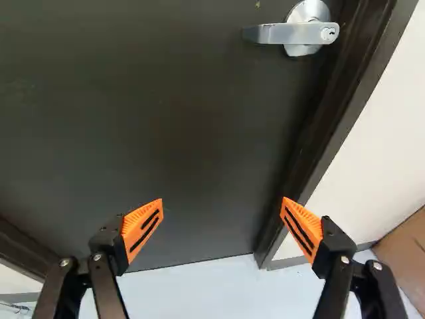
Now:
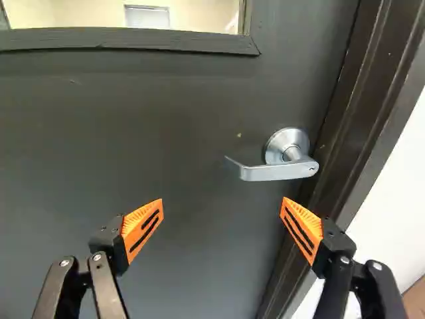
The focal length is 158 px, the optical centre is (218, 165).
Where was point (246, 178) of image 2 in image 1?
[265, 40]
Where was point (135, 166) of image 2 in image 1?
[153, 41]
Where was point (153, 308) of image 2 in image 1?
[172, 215]
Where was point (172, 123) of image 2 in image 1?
out of view
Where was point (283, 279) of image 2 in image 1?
[288, 189]
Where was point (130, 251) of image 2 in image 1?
on the gripper
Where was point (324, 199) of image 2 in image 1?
[339, 85]
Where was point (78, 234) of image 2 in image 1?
[103, 126]
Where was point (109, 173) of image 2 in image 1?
[128, 48]
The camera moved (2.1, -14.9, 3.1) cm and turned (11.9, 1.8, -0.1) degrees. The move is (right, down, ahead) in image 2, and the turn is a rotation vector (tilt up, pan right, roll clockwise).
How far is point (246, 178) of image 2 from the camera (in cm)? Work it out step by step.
In image 1: (265, 40)
Lens distortion: small
Without the rotation = (265, 40) rotated by (-11.9, -1.8, 0.1) degrees = (254, 87)
Parallax in y = 87 - 178 = -91 px
Pixels from centre = 87 - 165 = -78 px
Depth = (focal length * move down - pixels from centre * move ahead) / parallax = (158 * (-14.9) - (-78) * 3.1) / (-91) = (-2354.2 - (-241.8)) / (-91) = -2112.4 / (-91) = 23.2 cm
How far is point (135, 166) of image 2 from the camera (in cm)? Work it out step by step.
In image 1: (153, 41)
Lens distortion: small
Without the rotation = (153, 41) rotated by (-11.9, -1.8, 0.1) degrees = (156, 86)
Parallax in y = 86 - 166 = -80 px
Pixels from centre = 86 - 165 = -79 px
Depth = (focal length * move down - pixels from centre * move ahead) / parallax = (158 * (-14.9) - (-79) * 3.1) / (-80) = (-2354.2 - (-244.9)) / (-80) = -2109.3 / (-80) = 26.4 cm
